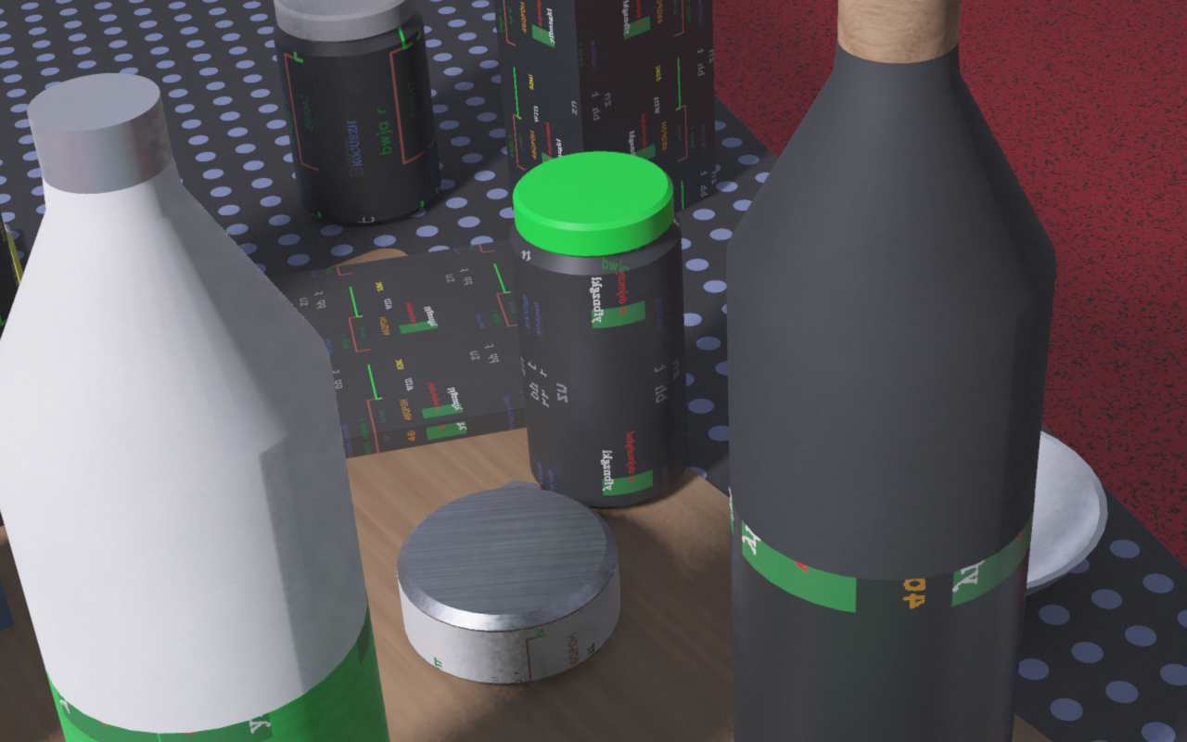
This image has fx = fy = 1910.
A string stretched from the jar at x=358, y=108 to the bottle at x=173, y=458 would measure 55.7 cm.
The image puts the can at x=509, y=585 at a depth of 71.5 cm.
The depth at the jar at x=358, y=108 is 98.0 cm.
